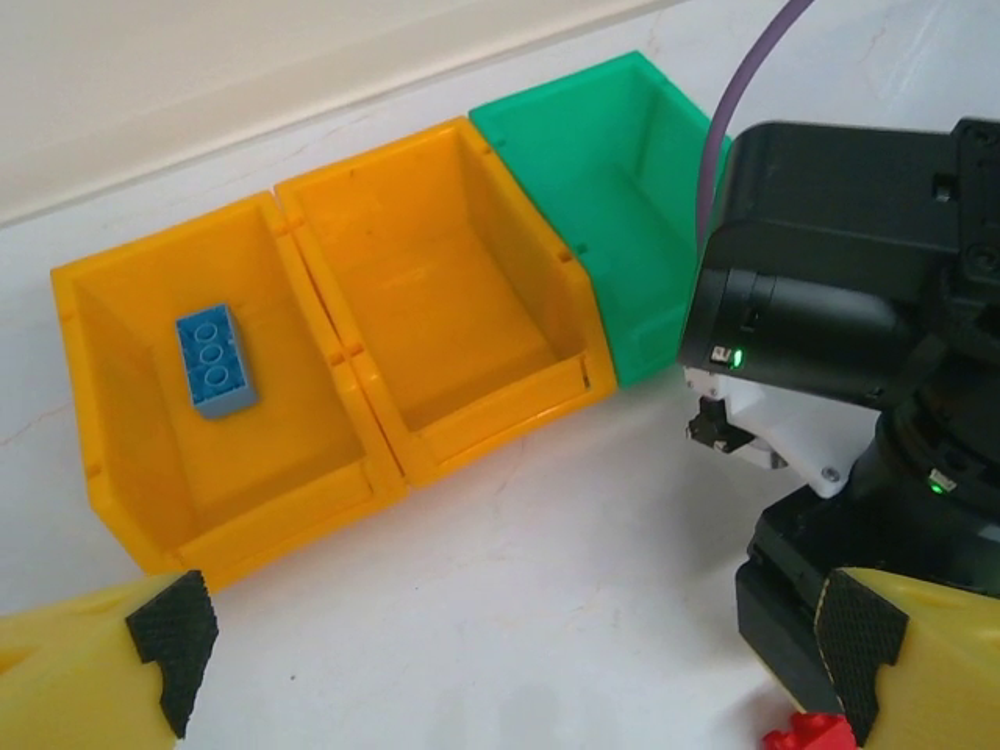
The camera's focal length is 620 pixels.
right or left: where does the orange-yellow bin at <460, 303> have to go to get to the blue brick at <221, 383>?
Left.
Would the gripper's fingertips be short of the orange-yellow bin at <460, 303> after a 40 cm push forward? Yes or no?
No.
